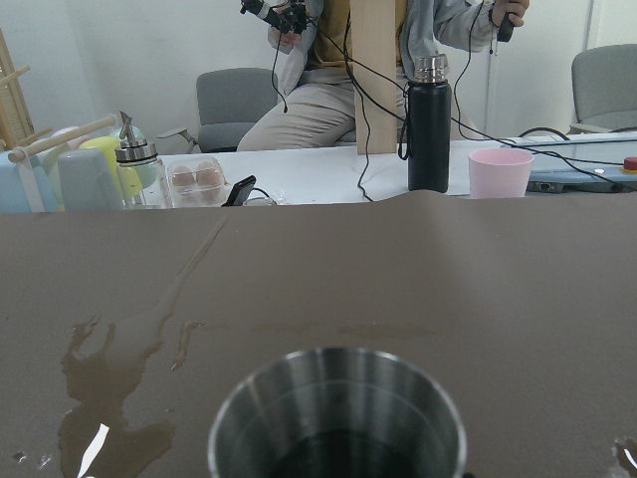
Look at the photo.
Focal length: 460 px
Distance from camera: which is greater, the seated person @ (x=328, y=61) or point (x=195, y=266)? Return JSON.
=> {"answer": "seated person @ (x=328, y=61)"}
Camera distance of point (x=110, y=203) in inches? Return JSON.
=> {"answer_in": 24.5}
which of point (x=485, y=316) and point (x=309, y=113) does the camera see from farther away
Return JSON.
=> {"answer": "point (x=309, y=113)"}
